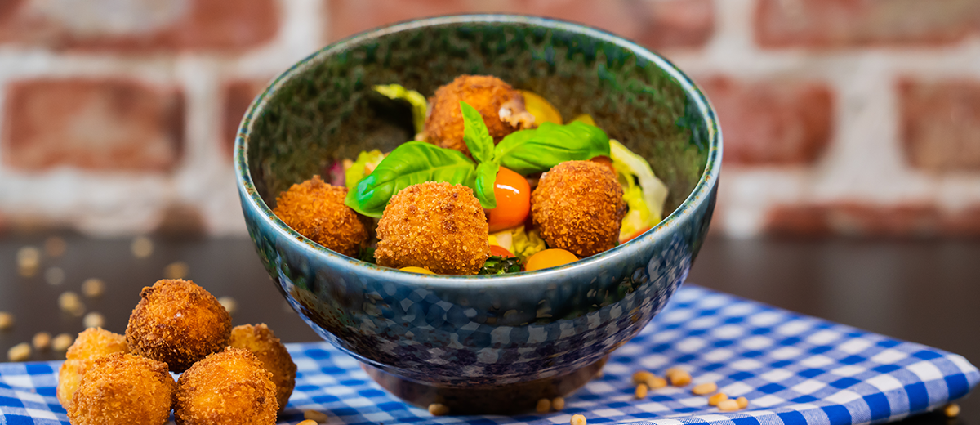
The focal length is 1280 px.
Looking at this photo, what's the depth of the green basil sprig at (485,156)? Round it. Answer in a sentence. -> In this image, the depth of the green basil sprig at (485,156) is roughly 45 cm.
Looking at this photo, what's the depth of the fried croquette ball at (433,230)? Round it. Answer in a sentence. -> In this image, the depth of the fried croquette ball at (433,230) is roughly 41 cm.
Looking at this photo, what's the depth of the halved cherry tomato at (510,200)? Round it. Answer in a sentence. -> In this image, the depth of the halved cherry tomato at (510,200) is roughly 44 cm.
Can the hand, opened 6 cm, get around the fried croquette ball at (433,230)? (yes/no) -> Yes
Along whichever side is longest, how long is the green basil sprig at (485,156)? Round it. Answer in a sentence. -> From one end to the other, the green basil sprig at (485,156) is roughly 9 cm.
